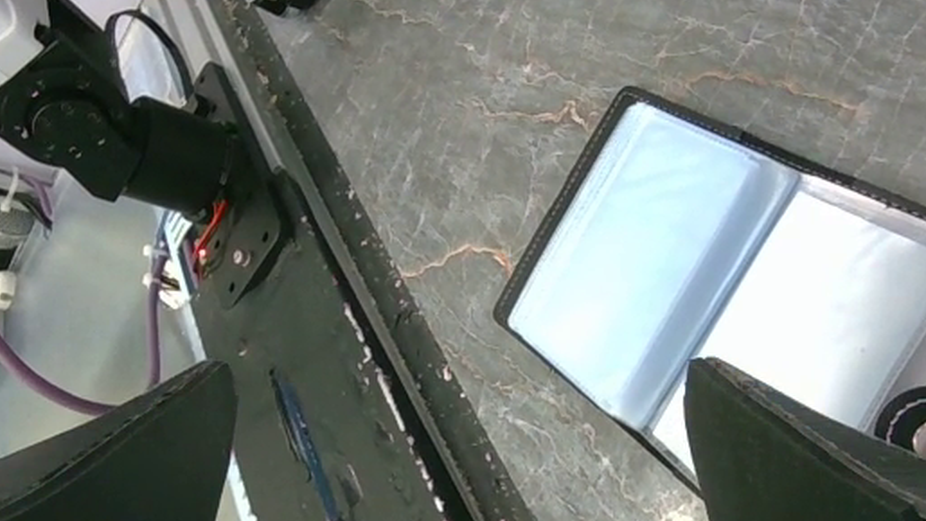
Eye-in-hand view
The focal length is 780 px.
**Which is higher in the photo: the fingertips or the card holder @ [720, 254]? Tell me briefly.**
In the photo, the card holder @ [720, 254] appears higher than the fingertips.

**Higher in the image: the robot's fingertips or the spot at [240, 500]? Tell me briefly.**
The robot's fingertips are higher in the image.

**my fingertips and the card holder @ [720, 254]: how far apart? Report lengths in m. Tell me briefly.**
About 0.126 m from the card holder @ [720, 254].

